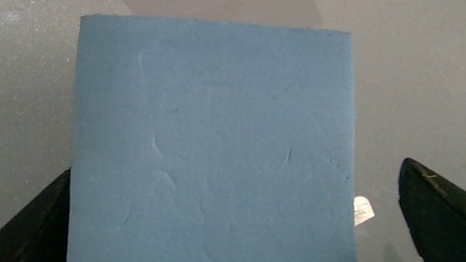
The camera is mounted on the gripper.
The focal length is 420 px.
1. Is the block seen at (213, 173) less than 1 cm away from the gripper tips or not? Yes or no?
No.
